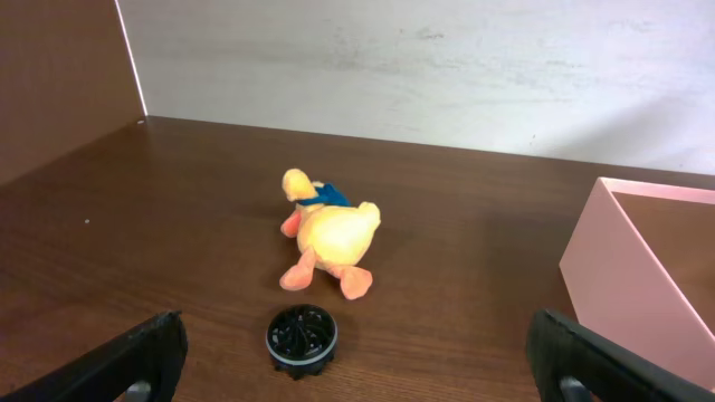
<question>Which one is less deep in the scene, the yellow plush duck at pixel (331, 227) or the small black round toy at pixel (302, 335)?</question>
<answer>the small black round toy</answer>
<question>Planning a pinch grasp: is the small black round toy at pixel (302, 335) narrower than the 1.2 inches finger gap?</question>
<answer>nope</answer>
